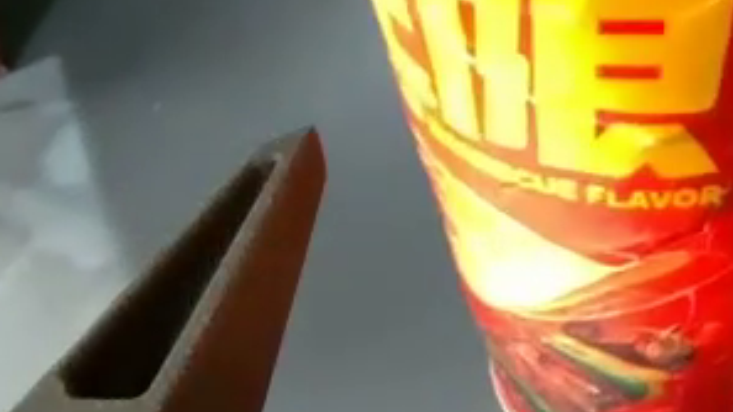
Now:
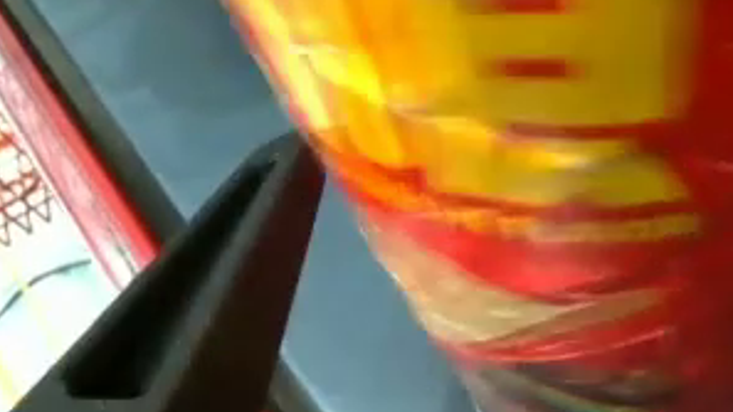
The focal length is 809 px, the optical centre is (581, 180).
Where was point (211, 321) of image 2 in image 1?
on the gripper
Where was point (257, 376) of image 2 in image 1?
on the gripper
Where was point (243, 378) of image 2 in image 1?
on the gripper
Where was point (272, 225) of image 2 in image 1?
on the gripper
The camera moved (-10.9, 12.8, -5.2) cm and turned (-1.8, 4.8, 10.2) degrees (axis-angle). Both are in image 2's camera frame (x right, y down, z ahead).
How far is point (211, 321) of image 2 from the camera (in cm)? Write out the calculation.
Match in image 1: it moves with the camera, so can't triangulate
Estimated depth ≈ 8.4 cm
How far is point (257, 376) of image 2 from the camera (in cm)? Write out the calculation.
Match in image 1: it moves with the camera, so can't triangulate
Estimated depth ≈ 9.6 cm
